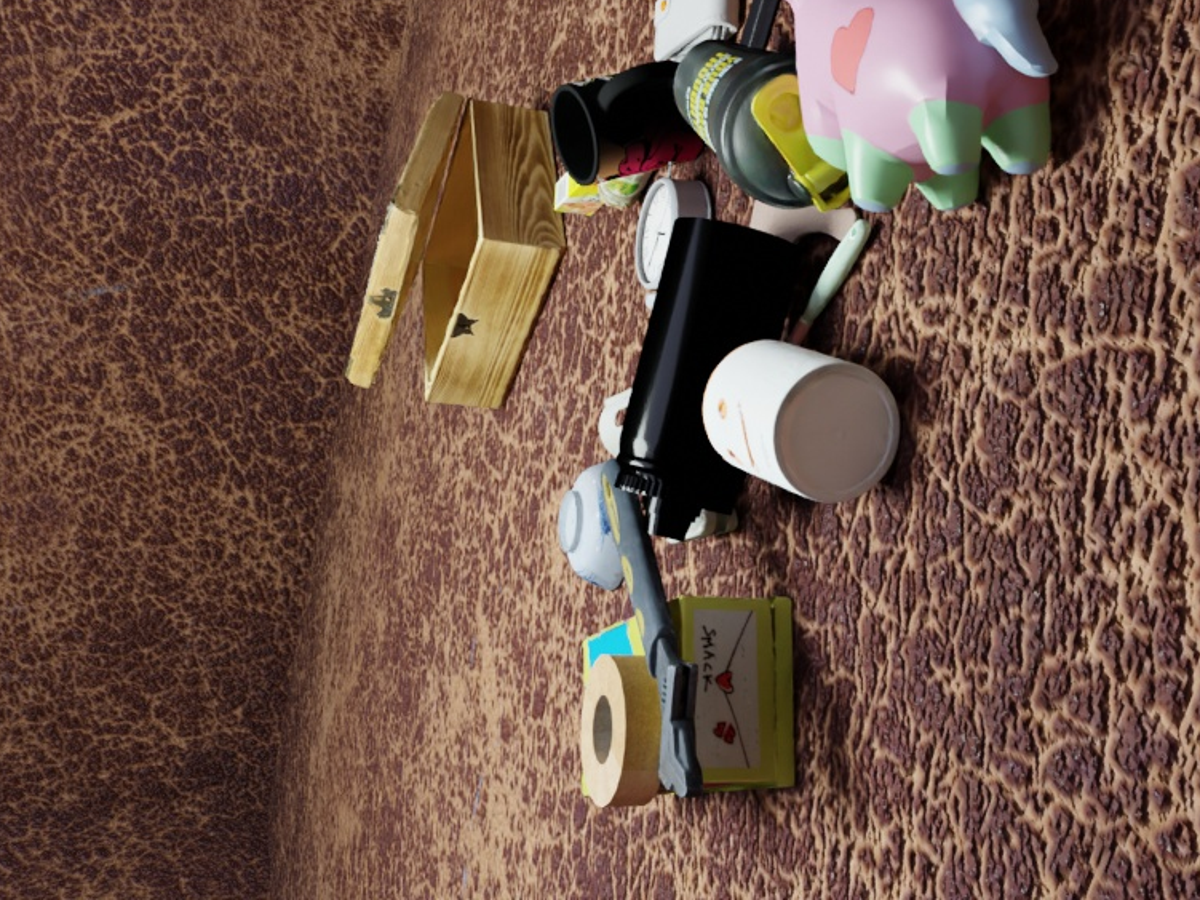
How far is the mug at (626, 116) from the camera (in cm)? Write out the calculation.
Edges: (553, 145), (679, 112)
Actual span parallel to the image plane ~ 10.4 cm
Span in the image = sqrt((679 - 553)**2 + (145 - 112)**2) = 130 px
Focal length ~ 1470 px
Distance from the camera = focal length * actual span / span in the image = 1470 * 10.4 / 130 = 117.6 cm
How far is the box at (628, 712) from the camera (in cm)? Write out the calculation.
Edges: (581, 701), (795, 701)
Actual span parallel to the image plane ~ 14.5 cm
Span in the image = 795 - 581 = 214 px
Distance from the camera = focal length * actual span / span in the image = 1470 * 14.5 / 214 = 99.6 cm
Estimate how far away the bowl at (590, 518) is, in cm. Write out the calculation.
Edges: (598, 464), (607, 591)
Actual span parallel to the image plane ~ 11.0 cm
Span in the image = sqrt((607 - 598)**2 + (591 - 464)**2) = 127 px
Distance from the camera = focal length * actual span / span in the image = 1470 * 11.0 / 127 = 127.3 cm
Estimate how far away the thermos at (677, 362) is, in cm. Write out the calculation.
Edges: (744, 227), (662, 537)
Actual span parallel to the image plane ~ 20.6 cm
Span in the image = sqrt((744 - 662)**2 + (537 - 227)**2) = 321 px
Distance from the camera = focal length * actual span / span in the image = 1470 * 20.6 / 321 = 94.3 cm
